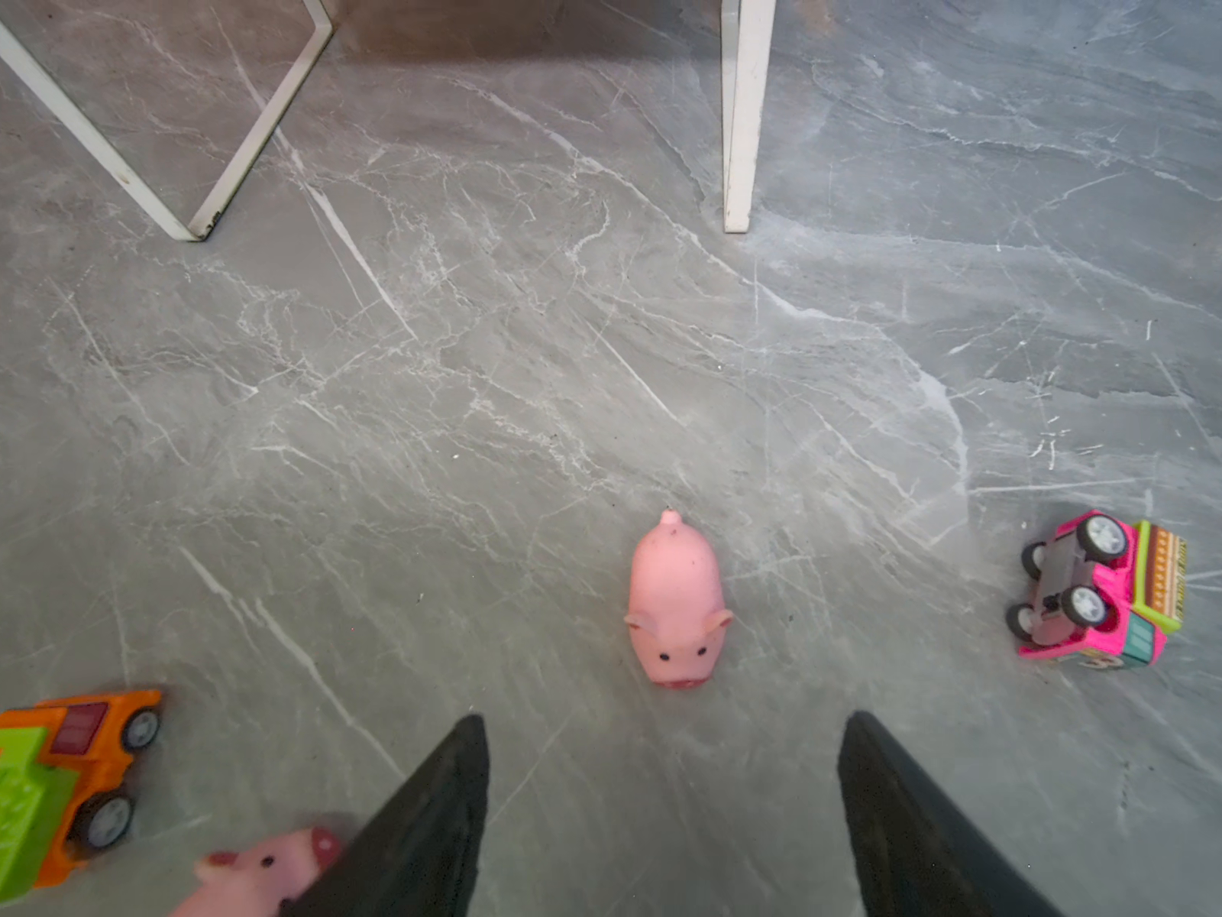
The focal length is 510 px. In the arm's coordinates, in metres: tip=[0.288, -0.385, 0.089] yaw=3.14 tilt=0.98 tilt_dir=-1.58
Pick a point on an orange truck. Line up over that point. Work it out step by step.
Orange truck: pixel (72, 762)
Going straight down, the gripper lands at: (659, 751)
Error right in the image ≈ -0.165 m
Error up in the image ≈ -0.001 m
Image right, in the arm's axes = (cos(yaw), sin(yaw)) = (cos(3.14), sin(3.14)) = (-1.000, 0.002)
Image up, in the arm's axes = (-sin(yaw), cos(yaw)) = (-0.002, -1.000)
Move = error right × image right + error up × image up = -0.165 × (-1.000, 0.002) + (-0.001) × (-0.002, -1.000) = (0.165, 0.001) m
Goal = tip + move = (0.288, -0.385) + (0.165, 0.001) = (0.453, -0.384) m
Distance to move = √(0.165² + 0.001²) = 0.165 m
Lined up to begin with (within 0.02 m)? 0.165 ≥ 0.02, so no
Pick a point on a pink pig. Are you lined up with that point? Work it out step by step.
Pink pig: pixel (678, 619)
Going straight down, the gripper lands at: (659, 751)
Error right in the image ≈ 0.006 m
Error up in the image ≈ 0.032 m
Image right, in the arm's axes = (cos(yaw), sin(yaw)) = (cos(3.14), sin(3.14)) = (-1.000, 0.002)
Image up, in the arm's axes = (-sin(yaw), cos(yaw)) = (-0.002, -1.000)
Move = error right × image right + error up × image up = 0.006 × (-1.000, 0.002) + 0.032 × (-0.002, -1.000) = (-0.006, -0.032) m
Goal = tip + move = (0.288, -0.385) + (-0.006, -0.032) = (0.282, -0.417) m
Distance to move = √((-0.006)² + (-0.032)²) = 0.033 m
Lined up (within 0.02 m)? 0.033 ≥ 0.02, so no
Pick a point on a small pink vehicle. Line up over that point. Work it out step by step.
Small pink vehicle: pixel (1100, 613)
Going straight down, the gripper lands at: (659, 751)
Error right in the image ≈ 0.127 m
Error up in the image ≈ 0.031 m
Image right, in the arm's axes = (cos(yaw), sin(yaw)) = (cos(3.14), sin(3.14)) = (-1.000, 0.002)
Image up, in the arm's axes = (-sin(yaw), cos(yaw)) = (-0.002, -1.000)
Move = error right × image right + error up × image up = 0.127 × (-1.000, 0.002) + 0.031 × (-0.002, -1.000) = (-0.127, -0.031) m
Goal = tip + move = (0.288, -0.385) + (-0.127, -0.031) = (0.161, -0.416) m
Distance to move = √((-0.127)² + (-0.031)²) = 0.131 m
Lined up to begin with (within 0.02 m)? 0.131 ≥ 0.02, so no
